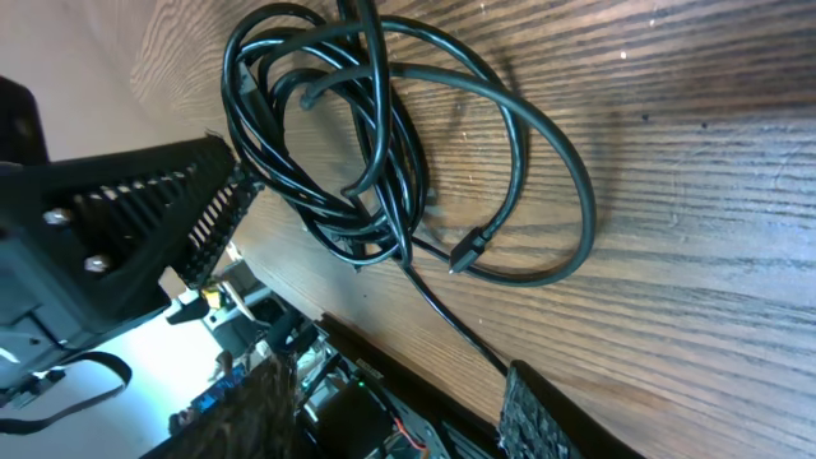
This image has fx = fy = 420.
With respect to the gripper tips, the lateral displacement of the plug is 27 millimetres to the right.
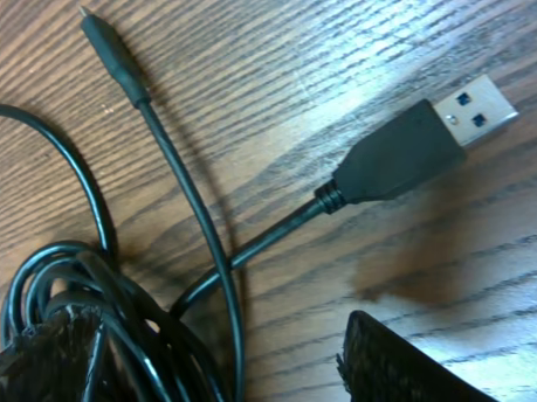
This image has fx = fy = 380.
With respect to the gripper tips, the lateral displacement of the silver USB plug @ 476,111 is 58 millimetres to the right.
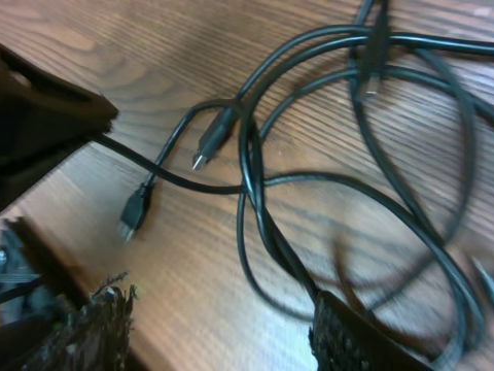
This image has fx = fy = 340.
With respect to the gripper tips, the lateral displacement of the plug @ 133,215 is 70 millimetres to the left.
